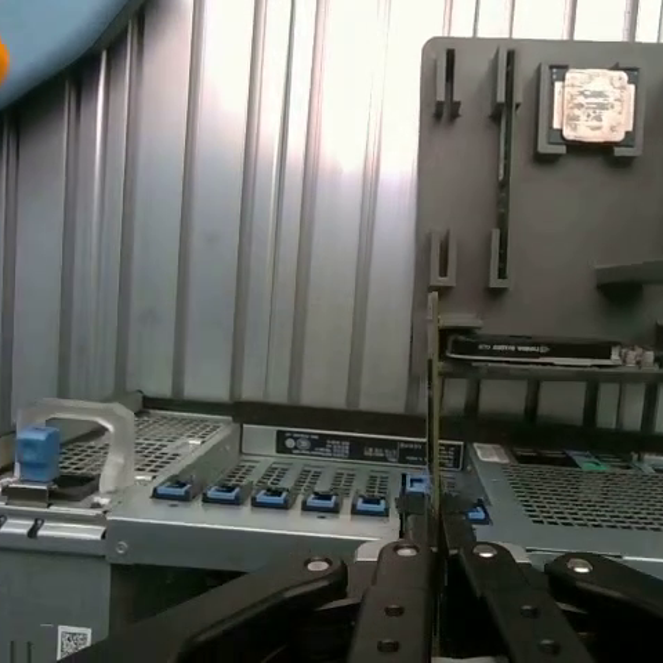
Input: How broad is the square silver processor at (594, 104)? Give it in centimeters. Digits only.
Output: 4.8
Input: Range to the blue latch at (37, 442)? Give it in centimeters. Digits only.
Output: 20.3
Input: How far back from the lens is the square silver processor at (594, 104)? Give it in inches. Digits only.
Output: 12.9
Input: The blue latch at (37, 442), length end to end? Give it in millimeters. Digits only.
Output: 22
